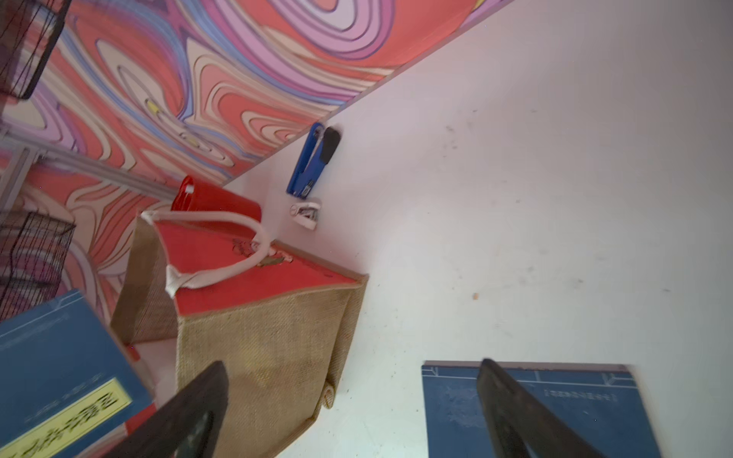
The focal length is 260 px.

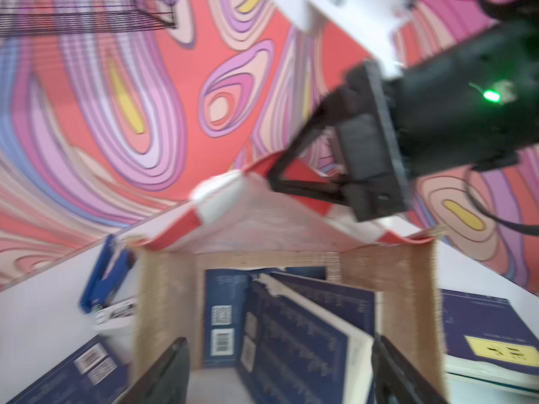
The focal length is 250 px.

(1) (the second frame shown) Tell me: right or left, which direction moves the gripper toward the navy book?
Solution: right
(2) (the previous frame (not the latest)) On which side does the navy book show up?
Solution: right
